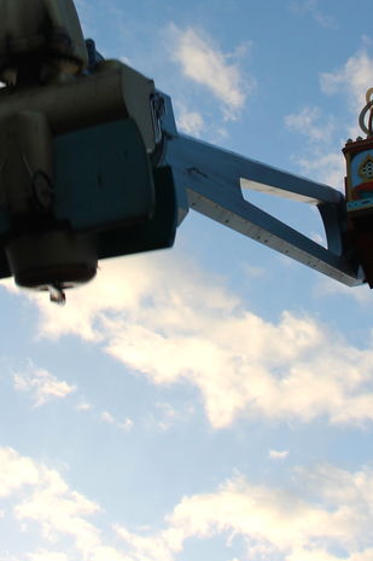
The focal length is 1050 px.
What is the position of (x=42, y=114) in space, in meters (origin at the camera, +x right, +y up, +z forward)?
(-0.28, 0.32, 2.02)

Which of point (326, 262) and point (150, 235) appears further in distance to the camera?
point (326, 262)

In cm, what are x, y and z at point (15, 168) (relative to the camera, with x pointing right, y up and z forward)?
(-32, 21, 195)

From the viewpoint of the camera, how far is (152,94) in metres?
2.22

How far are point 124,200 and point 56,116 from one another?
0.24 m

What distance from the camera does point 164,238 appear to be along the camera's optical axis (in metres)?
2.15

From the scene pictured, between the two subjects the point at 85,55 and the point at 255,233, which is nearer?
the point at 85,55

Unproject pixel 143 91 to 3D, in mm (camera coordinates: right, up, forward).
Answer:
(-90, 386, 2127)

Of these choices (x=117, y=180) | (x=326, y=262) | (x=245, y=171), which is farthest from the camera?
(x=326, y=262)

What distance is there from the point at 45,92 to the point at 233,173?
1438 cm

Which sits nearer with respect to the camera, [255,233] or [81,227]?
[81,227]

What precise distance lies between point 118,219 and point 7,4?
588mm

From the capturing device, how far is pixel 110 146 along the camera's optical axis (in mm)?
1961

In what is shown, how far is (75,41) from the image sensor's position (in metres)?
2.20

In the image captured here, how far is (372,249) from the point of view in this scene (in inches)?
815

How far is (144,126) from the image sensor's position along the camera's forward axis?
209 cm

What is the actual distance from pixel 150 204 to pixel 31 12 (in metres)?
0.54

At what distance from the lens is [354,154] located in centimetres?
2079

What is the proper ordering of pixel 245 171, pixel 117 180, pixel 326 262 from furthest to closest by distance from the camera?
1. pixel 326 262
2. pixel 245 171
3. pixel 117 180

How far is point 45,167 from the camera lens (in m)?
1.97

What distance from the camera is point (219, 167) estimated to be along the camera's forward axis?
16.1 meters

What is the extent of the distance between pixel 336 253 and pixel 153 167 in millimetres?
18675

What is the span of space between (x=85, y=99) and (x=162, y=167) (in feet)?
0.83
